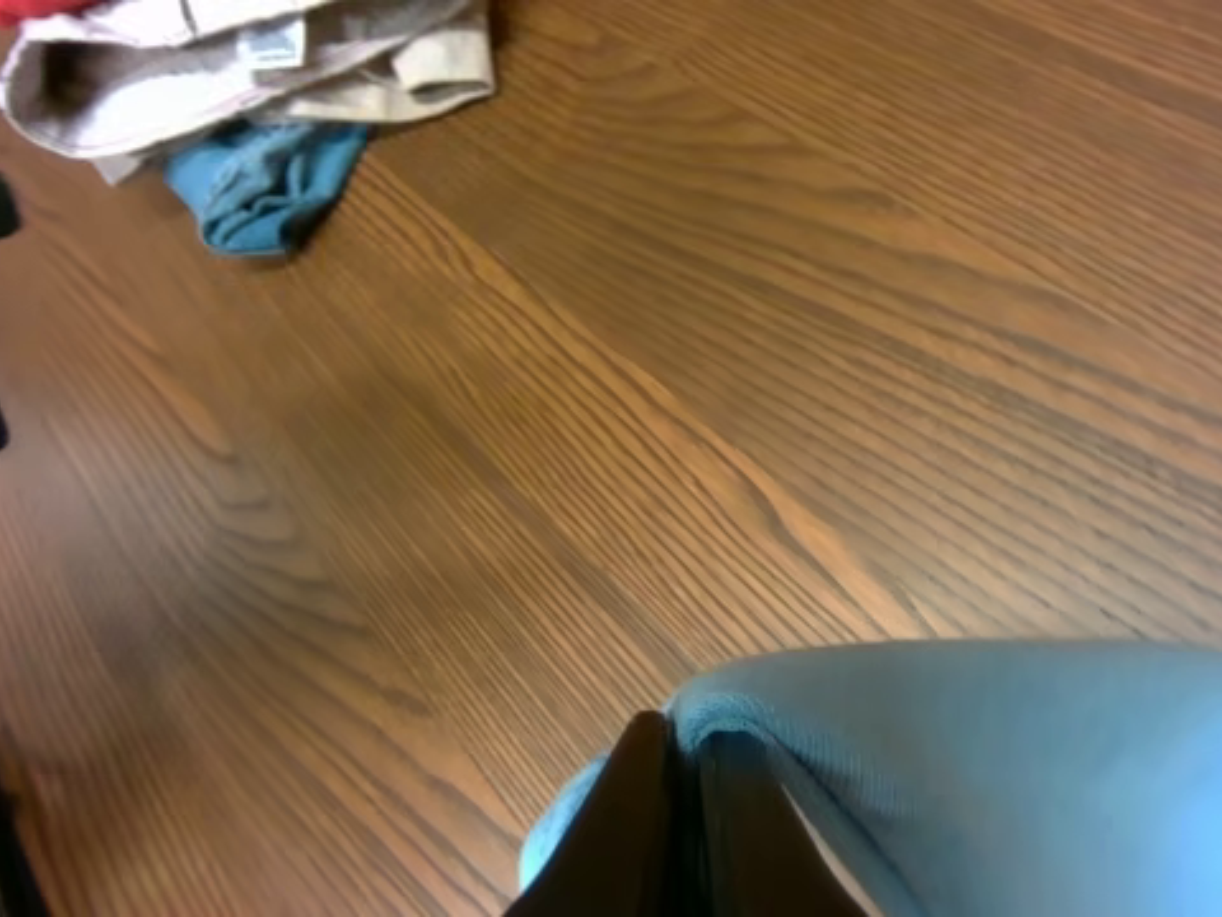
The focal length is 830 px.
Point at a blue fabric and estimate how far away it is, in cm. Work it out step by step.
Pixel: (260, 179)
Edges: (180, 193), (343, 186)
Apparent span = √((343 - 180)² + (193 - 186)²) = 163 px
Real span ≈ 9.2 cm
Depth = focal length × real span / apparent span = 830 × 9.2 / 163 = 46.8 cm
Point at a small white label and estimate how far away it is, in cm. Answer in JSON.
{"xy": [271, 39], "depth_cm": 39.4}
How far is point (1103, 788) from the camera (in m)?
0.24
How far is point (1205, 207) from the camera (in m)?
0.29
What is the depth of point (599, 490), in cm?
34.4
